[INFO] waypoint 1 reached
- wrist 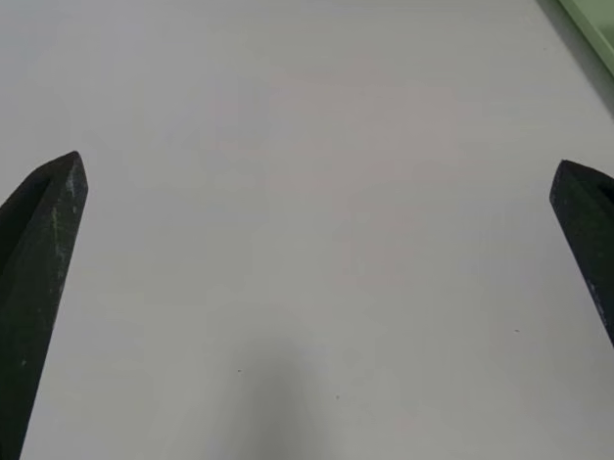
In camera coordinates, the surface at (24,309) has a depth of 3.5 inches.
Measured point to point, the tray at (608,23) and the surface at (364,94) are 6.6 inches apart.
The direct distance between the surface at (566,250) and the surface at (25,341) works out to 8.6 inches.
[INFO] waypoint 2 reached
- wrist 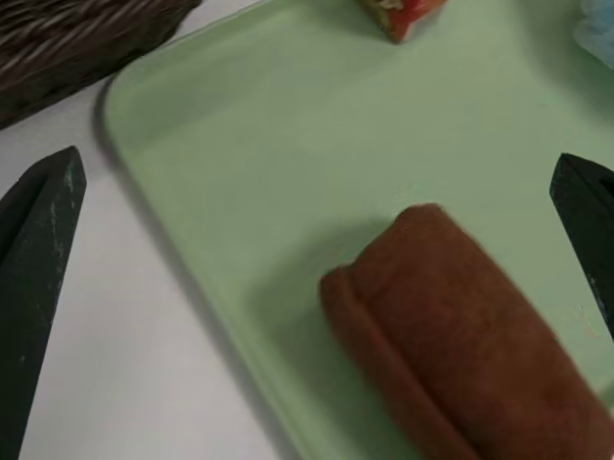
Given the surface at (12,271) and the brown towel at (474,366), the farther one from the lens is the brown towel at (474,366).
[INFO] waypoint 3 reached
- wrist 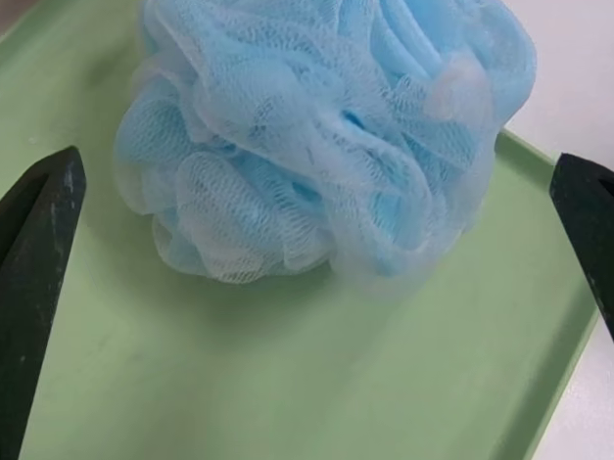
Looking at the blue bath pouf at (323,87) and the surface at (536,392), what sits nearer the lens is the blue bath pouf at (323,87).
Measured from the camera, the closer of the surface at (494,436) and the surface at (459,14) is the surface at (459,14).
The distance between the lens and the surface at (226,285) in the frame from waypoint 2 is 12.0 inches.
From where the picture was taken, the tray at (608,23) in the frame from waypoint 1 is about 14.6 inches away.
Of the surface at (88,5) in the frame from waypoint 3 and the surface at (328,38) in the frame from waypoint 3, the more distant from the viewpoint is the surface at (88,5) in the frame from waypoint 3.
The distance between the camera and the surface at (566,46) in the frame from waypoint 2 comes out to 14.8 inches.
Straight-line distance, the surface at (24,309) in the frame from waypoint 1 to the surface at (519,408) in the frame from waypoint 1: 6.6 inches.
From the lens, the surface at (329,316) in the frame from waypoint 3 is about 10.0 inches away.
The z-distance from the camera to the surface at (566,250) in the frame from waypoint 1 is 10.1 inches.
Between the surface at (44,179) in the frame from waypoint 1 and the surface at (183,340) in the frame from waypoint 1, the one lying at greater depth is the surface at (183,340) in the frame from waypoint 1.
